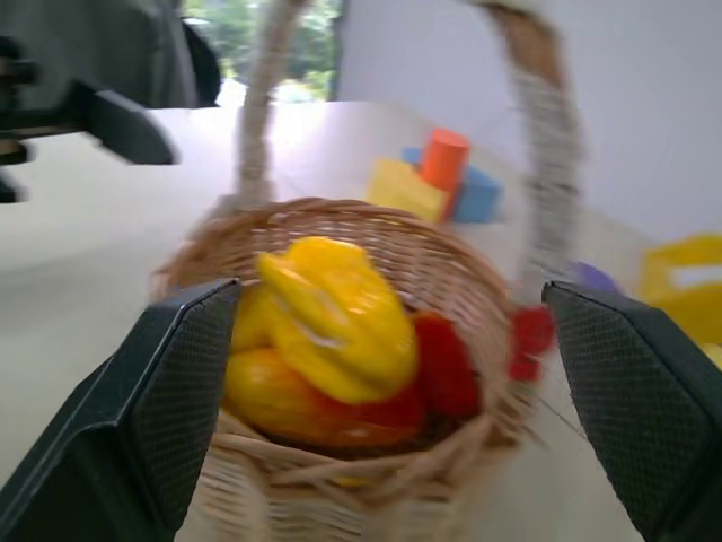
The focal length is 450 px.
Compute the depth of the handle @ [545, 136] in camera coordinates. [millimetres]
The depth is 126 millimetres.
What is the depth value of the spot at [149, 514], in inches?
Its depth is about 2.5 inches.
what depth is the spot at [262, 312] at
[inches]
Roughly 9.7 inches from the viewpoint.
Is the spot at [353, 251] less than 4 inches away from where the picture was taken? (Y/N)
N
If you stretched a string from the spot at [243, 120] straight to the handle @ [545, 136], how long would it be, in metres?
Best guess: 0.153 metres.
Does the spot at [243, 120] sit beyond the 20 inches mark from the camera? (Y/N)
N
